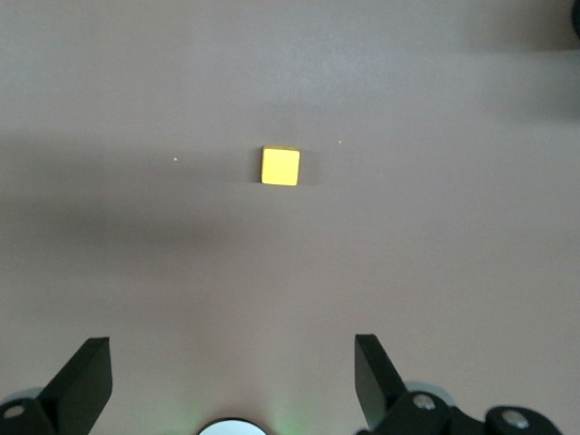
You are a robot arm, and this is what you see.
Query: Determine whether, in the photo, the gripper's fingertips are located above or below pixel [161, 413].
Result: In the photo, the gripper's fingertips are above pixel [161, 413].
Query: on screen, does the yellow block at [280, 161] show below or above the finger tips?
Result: The yellow block at [280, 161] appears above the finger tips in the image.
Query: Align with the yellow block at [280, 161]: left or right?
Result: The side of the gripper that the yellow block at [280, 161] is on is the right.
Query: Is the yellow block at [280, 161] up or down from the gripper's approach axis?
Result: In the tool frame, pointing straight at the yellow block at [280, 161] requires the gripper to move up.
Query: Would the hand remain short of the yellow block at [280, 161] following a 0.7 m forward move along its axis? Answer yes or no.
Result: No
